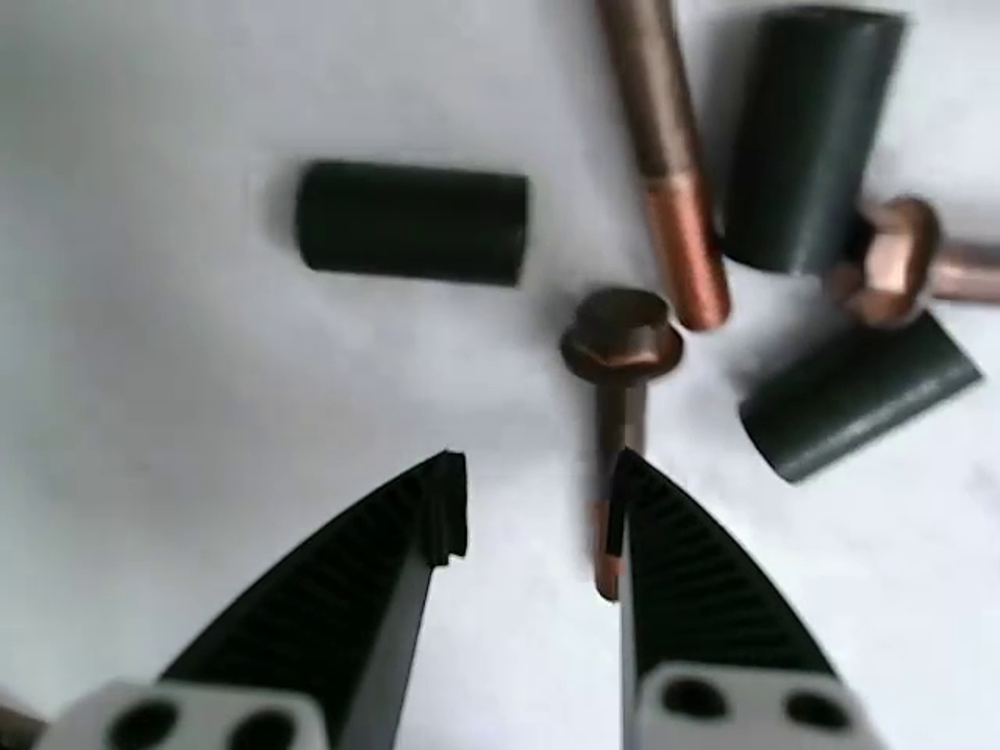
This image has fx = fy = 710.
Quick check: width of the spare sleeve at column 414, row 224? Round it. About 2 centimetres
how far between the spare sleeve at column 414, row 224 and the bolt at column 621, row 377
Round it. About 4 centimetres
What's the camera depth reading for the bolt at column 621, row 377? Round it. About 13 centimetres
